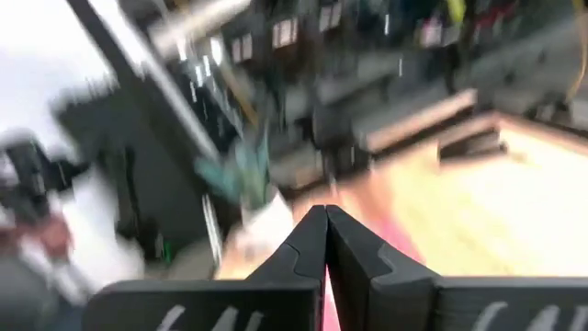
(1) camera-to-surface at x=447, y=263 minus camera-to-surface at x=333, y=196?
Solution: -30.3 cm
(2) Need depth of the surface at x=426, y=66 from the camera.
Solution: 335.0 cm
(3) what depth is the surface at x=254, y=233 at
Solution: 62.0 cm
